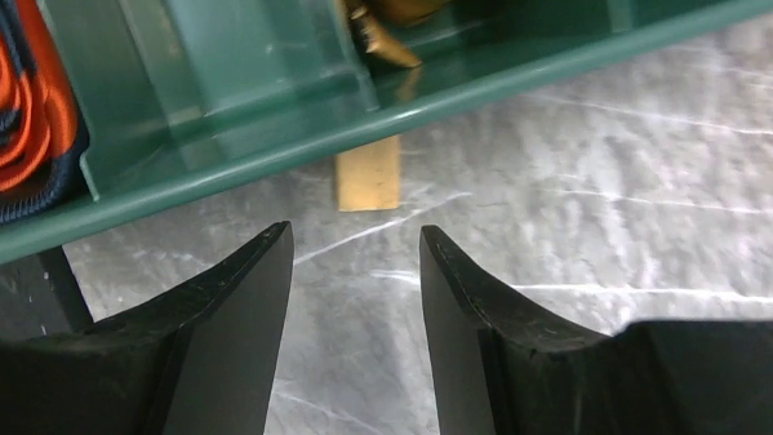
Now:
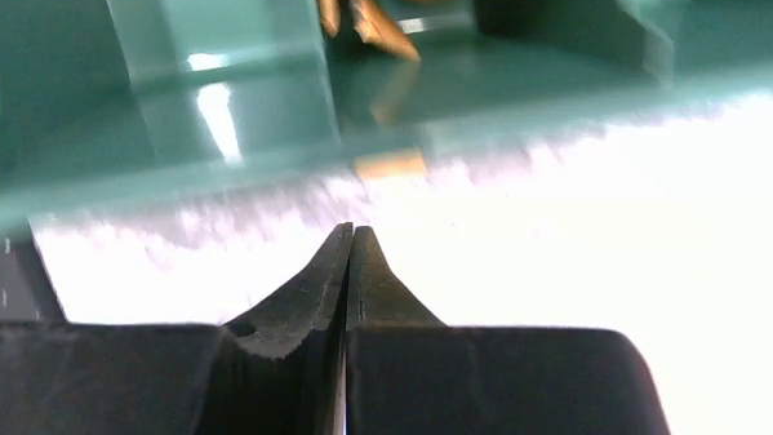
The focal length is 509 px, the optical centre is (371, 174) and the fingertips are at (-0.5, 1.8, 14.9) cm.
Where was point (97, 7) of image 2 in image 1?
[140, 74]
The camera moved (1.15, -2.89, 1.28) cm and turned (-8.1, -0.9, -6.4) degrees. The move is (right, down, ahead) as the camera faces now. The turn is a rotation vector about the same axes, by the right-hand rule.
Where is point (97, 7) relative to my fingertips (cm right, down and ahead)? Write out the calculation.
In image 1: (140, 74)
Lens distortion: small
Without the rotation = (140, 74) rotated by (8.1, 0.9, 6.4) degrees = (157, -28)
Shift in x = 157 - 97 = 60 px
Pixels from centre = 157 - 371 = -214 px
Depth = (focal length * move right - pixels from centre * move ahead) / shift = (509 * 1.15 - (-214) * 1.28) / 60 = (585.35 - (-273.92)) / 60 = 859.27 / 60 = 14.3 cm
Right of the camera = (x - centre x) * depth / focal length = (97 - 371) * 14.3 / 509 = -7.7 cm
Down from the camera = (y - centre y) * depth / focal length = (7 - 174) * 14.3 / 509 = -4.7 cm
From the fingertips = (right, down, depth) - fingertips = (-7.7, -4.7, 14.3) - (-0.5, 1.8, 14.9) = (-7.2, -6.5, -0.6) cm
Between the fingers? no
